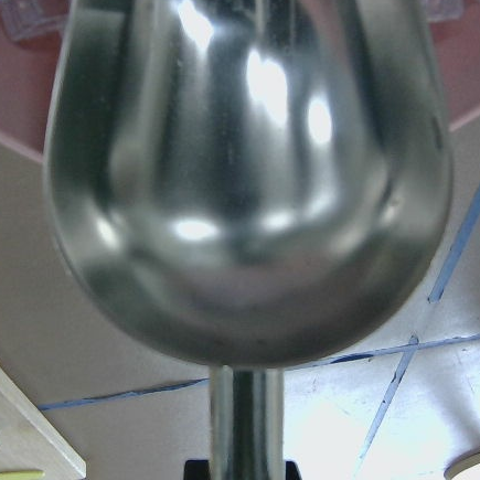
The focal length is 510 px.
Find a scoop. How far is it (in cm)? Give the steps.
Location: (248, 160)
Edge pixels: (50, 215), (446, 215)
Size in pixels = 446 - 50 = 396 px
Physical size ≈ 9.0 cm
Distance = focal length · physical size / size in pixels = 510 · 9.0 / 396 = 11.6 cm
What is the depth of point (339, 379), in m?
0.489
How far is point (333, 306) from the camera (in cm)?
11.0
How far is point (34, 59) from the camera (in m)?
0.148
